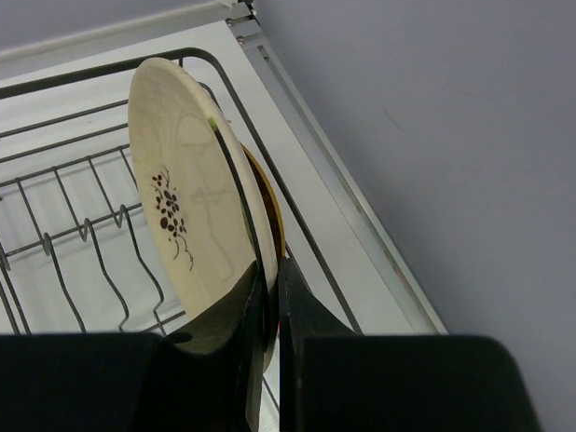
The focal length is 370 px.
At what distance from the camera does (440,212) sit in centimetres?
39.1

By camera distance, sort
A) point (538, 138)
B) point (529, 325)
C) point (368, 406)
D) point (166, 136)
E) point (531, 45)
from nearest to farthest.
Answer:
point (368, 406) < point (166, 136) < point (531, 45) < point (538, 138) < point (529, 325)

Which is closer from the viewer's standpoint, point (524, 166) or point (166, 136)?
point (166, 136)

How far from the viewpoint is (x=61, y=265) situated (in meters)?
0.33

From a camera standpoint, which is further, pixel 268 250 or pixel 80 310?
pixel 80 310

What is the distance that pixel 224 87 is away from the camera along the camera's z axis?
0.44 metres

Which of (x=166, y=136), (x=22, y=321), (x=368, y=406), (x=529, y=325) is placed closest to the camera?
(x=368, y=406)

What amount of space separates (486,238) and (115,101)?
0.41 metres

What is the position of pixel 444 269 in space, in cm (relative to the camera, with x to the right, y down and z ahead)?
(17.9, 6.2, 42.1)

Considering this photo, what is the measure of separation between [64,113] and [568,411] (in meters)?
0.59

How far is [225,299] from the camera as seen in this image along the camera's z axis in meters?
0.10

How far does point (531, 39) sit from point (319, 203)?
24.6 cm

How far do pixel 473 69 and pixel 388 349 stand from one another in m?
0.32

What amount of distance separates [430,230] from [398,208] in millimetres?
47

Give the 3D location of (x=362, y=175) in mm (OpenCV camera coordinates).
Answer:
(94, -51, 468)

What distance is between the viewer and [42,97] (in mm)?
373

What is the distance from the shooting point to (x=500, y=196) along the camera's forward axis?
12.76 inches

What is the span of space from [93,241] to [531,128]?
15.18 inches

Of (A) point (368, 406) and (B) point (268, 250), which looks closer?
(A) point (368, 406)

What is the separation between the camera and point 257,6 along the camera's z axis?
1.612 ft

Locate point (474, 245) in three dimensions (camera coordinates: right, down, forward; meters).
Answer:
(0.190, 0.030, 0.372)

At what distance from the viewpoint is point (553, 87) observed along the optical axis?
0.25 meters

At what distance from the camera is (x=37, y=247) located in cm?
33.3
